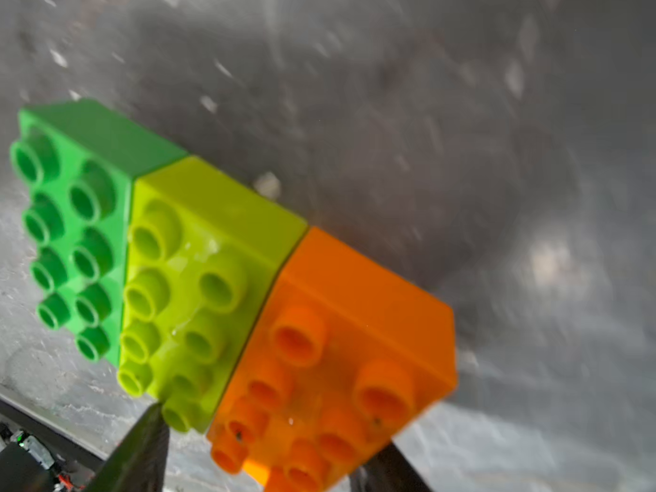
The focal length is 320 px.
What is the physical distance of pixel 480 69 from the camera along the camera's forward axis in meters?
0.068

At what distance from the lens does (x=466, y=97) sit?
0.071 meters

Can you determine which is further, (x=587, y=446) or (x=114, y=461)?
(x=587, y=446)

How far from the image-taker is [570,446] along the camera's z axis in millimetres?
101

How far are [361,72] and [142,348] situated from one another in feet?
0.256

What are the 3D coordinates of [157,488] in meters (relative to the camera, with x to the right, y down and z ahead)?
(-0.045, 0.060, 0.078)

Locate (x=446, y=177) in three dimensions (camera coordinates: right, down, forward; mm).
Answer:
(25, -15, 78)

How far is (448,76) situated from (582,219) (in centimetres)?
3.8

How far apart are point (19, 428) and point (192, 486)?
0.730 ft

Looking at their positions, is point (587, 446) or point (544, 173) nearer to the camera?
point (544, 173)

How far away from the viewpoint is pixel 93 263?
6.2 cm

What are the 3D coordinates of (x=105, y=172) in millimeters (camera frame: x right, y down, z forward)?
(-45, -14, 56)

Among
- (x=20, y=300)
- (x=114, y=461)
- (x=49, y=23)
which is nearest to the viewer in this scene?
(x=114, y=461)

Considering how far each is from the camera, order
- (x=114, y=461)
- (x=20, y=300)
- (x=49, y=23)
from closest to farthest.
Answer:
(x=114, y=461)
(x=49, y=23)
(x=20, y=300)

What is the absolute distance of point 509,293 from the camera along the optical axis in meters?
0.087

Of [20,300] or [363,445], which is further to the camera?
[20,300]

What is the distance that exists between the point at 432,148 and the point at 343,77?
0.98 inches

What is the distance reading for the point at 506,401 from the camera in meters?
0.101

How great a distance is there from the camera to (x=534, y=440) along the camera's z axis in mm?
104

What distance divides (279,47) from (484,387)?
101 millimetres

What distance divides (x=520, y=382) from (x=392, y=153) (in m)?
0.066

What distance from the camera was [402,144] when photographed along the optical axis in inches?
3.04

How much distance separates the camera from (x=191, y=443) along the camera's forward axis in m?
0.174
